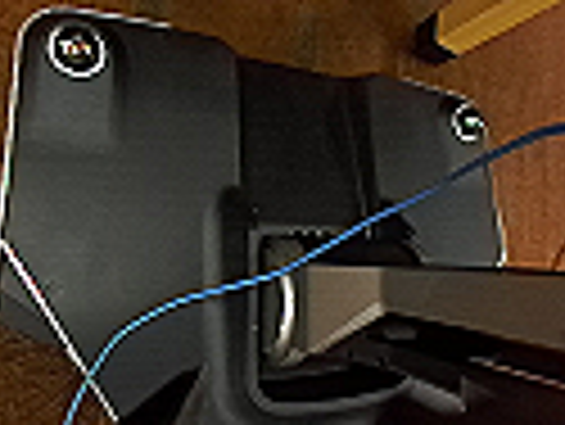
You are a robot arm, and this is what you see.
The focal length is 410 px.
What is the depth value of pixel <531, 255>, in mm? The camera is 1138 millimetres from pixel <531, 255>.
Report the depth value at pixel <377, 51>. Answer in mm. Around 945 millimetres.
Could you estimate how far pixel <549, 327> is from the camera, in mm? I'd say 195 millimetres.
